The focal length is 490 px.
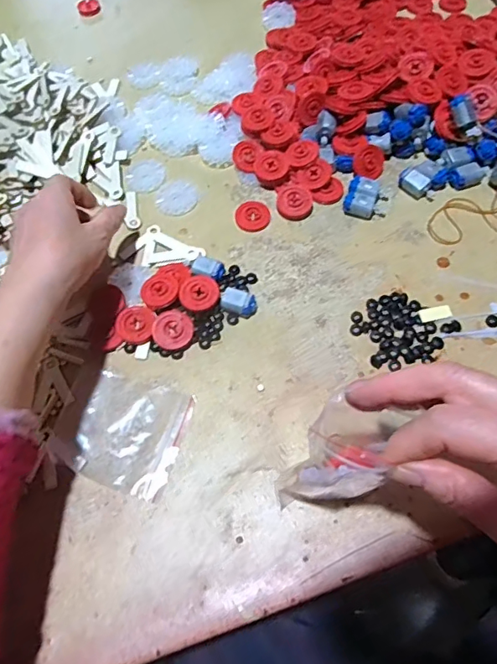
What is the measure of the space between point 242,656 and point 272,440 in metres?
0.174

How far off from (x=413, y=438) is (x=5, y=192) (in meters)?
0.421

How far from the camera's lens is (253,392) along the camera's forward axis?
382mm

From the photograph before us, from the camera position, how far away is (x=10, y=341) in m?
0.287

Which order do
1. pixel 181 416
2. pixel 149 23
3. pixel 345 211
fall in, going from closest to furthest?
pixel 181 416 < pixel 345 211 < pixel 149 23

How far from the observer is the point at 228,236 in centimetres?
44.7

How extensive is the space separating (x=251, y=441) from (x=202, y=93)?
0.374 metres

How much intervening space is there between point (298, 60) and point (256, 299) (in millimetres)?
296

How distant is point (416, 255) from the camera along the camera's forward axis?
428 mm

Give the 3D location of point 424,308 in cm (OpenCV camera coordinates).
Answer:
(14.2, -2.0, 40.1)

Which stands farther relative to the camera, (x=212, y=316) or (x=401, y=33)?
(x=401, y=33)

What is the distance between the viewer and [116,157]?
1.580 feet

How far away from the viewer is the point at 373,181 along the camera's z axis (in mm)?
445

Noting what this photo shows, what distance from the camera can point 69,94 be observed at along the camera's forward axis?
49.9cm

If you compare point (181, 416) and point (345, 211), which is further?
point (345, 211)

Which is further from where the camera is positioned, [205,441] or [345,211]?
[345,211]

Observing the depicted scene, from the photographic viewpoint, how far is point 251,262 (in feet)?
1.421

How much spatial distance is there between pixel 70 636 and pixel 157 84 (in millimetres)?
511

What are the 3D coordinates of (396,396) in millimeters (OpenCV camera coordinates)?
(74, 32, 253)

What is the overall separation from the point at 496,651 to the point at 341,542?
0.846 feet

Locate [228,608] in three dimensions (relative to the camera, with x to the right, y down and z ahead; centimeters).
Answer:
(-1.3, 17.2, 32.1)

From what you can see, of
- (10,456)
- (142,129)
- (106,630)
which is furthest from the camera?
(142,129)

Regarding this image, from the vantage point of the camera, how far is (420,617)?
49.0 centimetres
